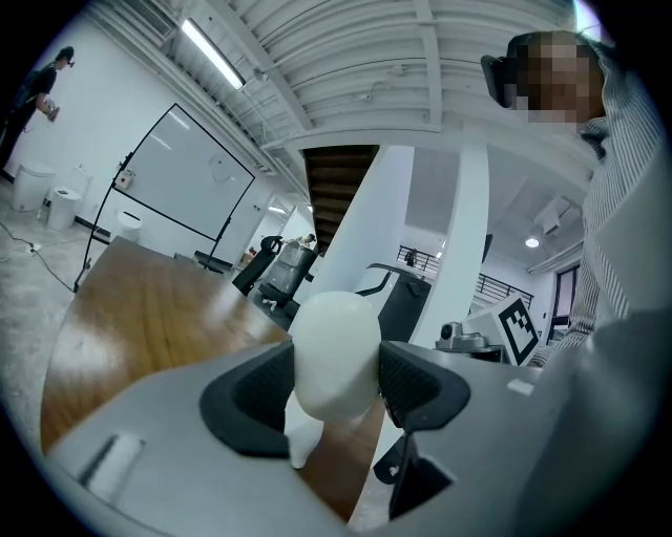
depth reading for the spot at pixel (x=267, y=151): 2.44 m.
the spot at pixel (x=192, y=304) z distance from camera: 0.37 m.
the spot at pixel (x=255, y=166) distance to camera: 2.93 m.
